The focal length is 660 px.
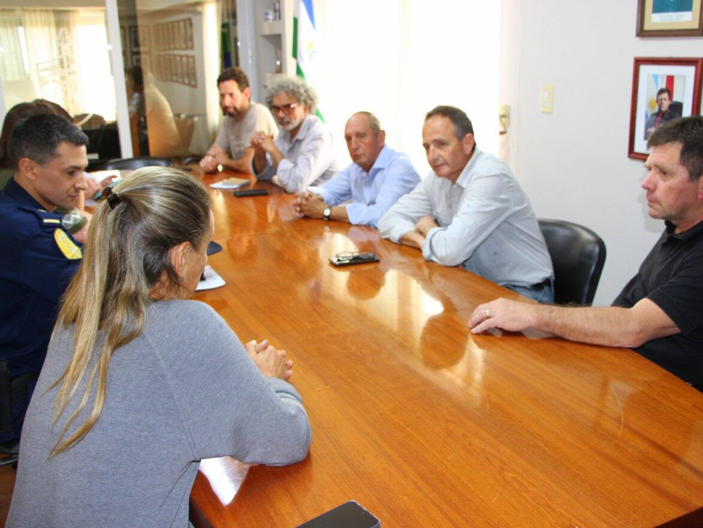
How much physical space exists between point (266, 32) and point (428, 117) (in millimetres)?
4028

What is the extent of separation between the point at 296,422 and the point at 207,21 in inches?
227

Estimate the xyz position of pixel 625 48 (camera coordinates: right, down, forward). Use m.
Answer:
(1.28, -1.01, 3.05)

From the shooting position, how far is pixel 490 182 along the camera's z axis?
253cm

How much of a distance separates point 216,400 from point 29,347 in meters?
1.16

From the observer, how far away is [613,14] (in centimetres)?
308

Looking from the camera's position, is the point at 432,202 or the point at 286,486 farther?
the point at 432,202

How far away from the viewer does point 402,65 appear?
14.5ft

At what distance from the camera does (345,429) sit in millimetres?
1389

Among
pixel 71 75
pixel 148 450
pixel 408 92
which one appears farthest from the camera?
pixel 71 75

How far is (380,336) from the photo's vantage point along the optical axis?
6.02 ft

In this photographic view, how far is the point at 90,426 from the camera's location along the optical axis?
109cm

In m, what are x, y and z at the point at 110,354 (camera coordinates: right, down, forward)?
(-0.40, 0.15, 1.11)

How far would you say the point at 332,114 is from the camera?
5427 millimetres

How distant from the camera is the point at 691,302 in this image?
175cm

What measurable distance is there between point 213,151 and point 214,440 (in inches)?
160

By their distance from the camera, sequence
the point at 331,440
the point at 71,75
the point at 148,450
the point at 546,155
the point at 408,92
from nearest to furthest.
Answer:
the point at 148,450, the point at 331,440, the point at 546,155, the point at 408,92, the point at 71,75

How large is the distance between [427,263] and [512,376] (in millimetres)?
963

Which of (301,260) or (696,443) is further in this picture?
(301,260)

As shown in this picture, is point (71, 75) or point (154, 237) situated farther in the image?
point (71, 75)

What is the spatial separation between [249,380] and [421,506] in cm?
37

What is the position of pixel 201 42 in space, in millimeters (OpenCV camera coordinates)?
(-1415, -2087, 6257)

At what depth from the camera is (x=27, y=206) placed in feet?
6.87
